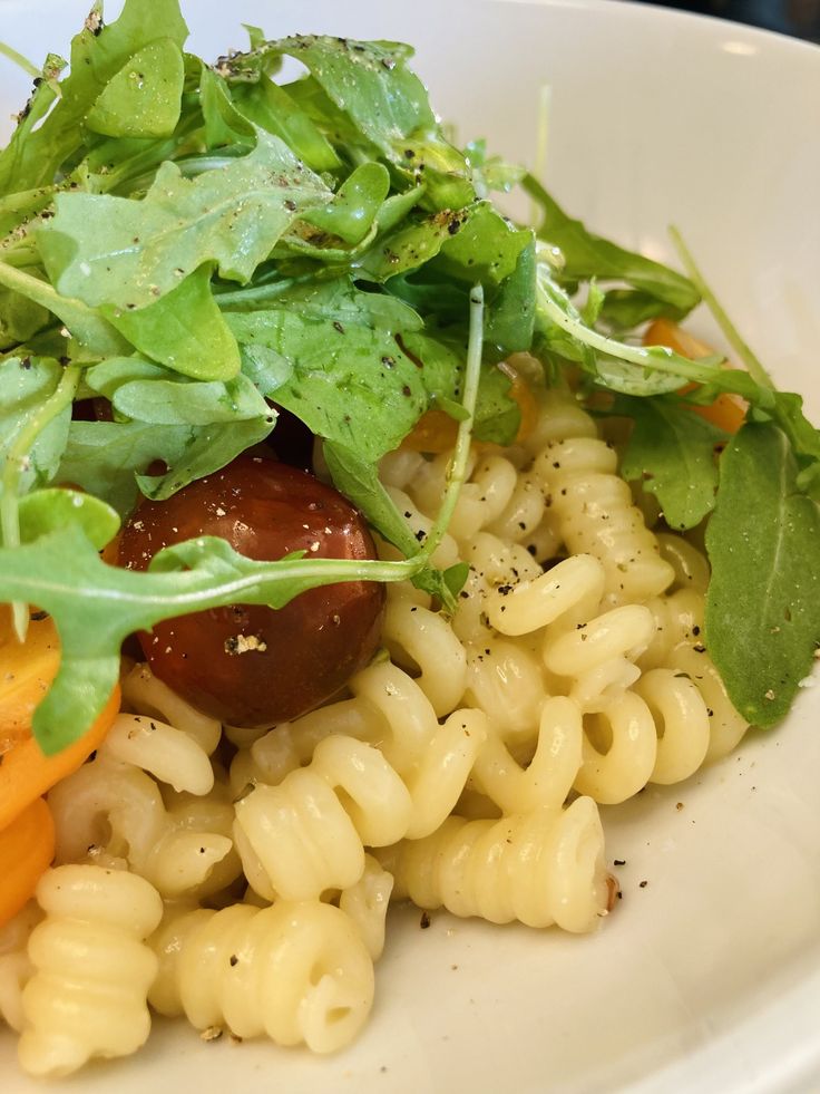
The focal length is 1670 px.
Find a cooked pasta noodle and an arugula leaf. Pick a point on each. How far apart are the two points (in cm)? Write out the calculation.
Cooked pasta noodle: at (266, 973), depth: about 15.5 cm
Arugula leaf: at (176, 228), depth: about 16.7 cm
Gap across the image: about 7.2 cm
Depth gap = 16.7 - 15.5 = 1.2 cm
Total distance = sqrt(gap across the image^2 + depth gap^2) = sqrt(7.2^2 + 1.2^2) = 7.3 cm
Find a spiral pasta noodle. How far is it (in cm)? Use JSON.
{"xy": [509, 867], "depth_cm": 16.5}
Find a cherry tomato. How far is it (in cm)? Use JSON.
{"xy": [257, 636], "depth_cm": 16.1}
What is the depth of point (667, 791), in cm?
18.3
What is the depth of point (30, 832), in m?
0.161
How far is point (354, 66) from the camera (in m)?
0.193
